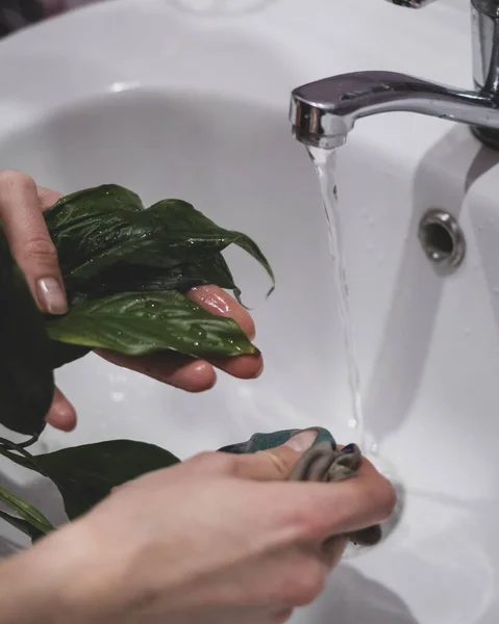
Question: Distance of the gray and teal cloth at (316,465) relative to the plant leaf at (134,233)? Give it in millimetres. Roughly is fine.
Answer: 190

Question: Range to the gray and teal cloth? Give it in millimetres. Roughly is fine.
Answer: 565

